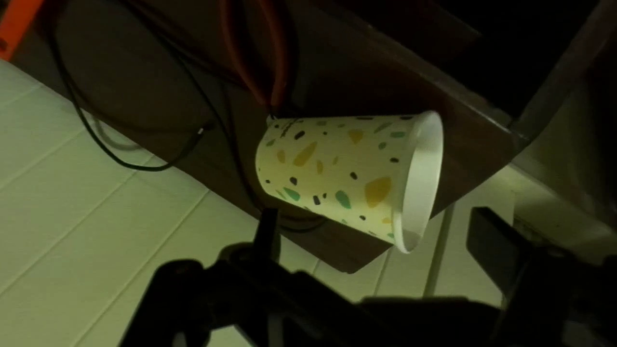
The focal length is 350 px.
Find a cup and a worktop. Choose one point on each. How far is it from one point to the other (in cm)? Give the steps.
Cup: at (338, 173), depth ≈ 21.6 cm
Worktop: at (346, 250), depth ≈ 39.2 cm
Offset in the image plane ≈ 8.8 cm
Depth offset = 39.2 − 21.6 = 17.6 cm
Total distance = √(offset in the image plane² + depth offset²) = √(8.8² + 17.6²) = 19.7 cm
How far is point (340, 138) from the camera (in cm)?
22.3
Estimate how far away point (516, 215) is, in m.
0.695
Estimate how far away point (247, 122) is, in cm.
32.4
